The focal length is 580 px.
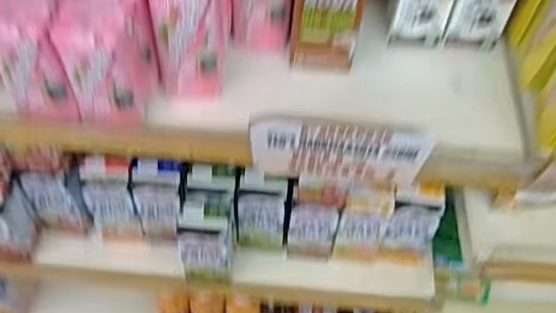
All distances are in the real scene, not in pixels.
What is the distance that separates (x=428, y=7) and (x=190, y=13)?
0.218 m

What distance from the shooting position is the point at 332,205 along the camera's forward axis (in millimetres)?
617

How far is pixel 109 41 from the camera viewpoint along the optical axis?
384mm

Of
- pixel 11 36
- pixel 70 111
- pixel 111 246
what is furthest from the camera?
pixel 111 246

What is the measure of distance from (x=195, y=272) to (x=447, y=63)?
0.358 m

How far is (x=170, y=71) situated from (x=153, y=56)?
0.077 feet

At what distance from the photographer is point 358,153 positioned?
42.8 cm

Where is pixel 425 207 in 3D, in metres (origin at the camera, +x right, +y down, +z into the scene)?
(0.160, 0.055, 0.630)

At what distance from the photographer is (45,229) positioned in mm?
712

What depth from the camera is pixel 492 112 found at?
0.508 metres

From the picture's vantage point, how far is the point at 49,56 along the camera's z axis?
0.406 m

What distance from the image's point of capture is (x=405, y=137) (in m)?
0.400

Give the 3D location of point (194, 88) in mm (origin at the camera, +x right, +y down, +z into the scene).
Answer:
(-69, -56, 476)

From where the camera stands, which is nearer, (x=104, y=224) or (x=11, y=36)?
(x=11, y=36)

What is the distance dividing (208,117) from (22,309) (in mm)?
552

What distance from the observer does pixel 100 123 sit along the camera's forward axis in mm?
460

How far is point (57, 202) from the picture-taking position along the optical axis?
664 millimetres

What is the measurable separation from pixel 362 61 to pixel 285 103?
8.2cm

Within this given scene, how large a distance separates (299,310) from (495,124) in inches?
16.50

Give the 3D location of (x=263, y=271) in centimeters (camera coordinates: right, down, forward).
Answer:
(-1.9, 14.7, 74.1)

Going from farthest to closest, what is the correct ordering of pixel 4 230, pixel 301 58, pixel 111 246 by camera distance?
pixel 111 246 > pixel 4 230 > pixel 301 58

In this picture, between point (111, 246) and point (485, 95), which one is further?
point (111, 246)

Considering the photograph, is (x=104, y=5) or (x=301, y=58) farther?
(x=301, y=58)
